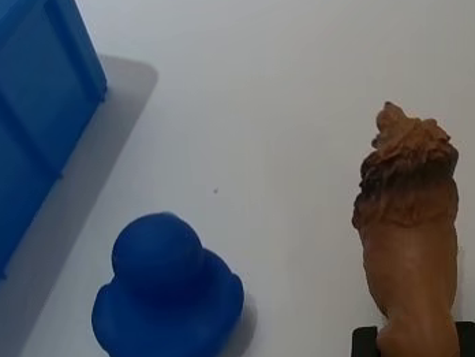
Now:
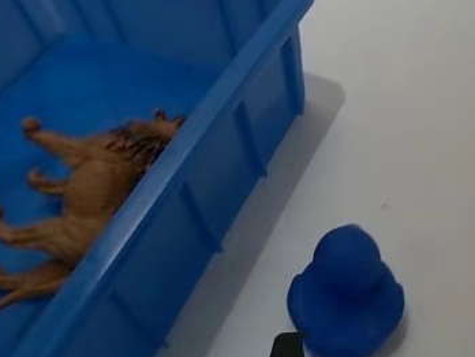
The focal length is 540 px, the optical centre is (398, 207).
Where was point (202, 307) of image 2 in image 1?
out of view
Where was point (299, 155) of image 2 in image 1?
[104, 148]
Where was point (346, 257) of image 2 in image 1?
[153, 251]
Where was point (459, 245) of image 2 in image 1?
[307, 220]
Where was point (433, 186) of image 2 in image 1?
[270, 161]
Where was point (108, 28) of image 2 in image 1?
out of view
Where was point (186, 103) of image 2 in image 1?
out of view
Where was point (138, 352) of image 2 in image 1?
out of view
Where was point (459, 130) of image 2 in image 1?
[294, 97]
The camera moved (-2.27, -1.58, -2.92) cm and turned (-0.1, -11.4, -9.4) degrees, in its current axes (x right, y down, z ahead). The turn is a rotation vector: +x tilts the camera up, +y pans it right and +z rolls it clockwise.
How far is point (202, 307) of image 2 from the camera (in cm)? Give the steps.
Same point in image 1: out of view, so can't triangulate
Depth by eye ≈ 23.5 cm
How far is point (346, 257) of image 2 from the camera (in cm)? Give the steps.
Same point in image 1: (153, 251)
Lens distortion: small
Corrected for the turn = (153, 251) rotated by (0.1, 11.4, 9.4) degrees = (269, 218)
Parallax in x = 269 − 346 = -77 px
Pixels from centre = 269 − 398 = -129 px
Depth = (focal length × move right − pixels from centre × move ahead) / parallax = (540 × (-2.27) − (-129) × (-2.92)) / (-77) = (-1225.8 − 376.68) / (-77) = -1602.48 / (-77) = 20.8 cm
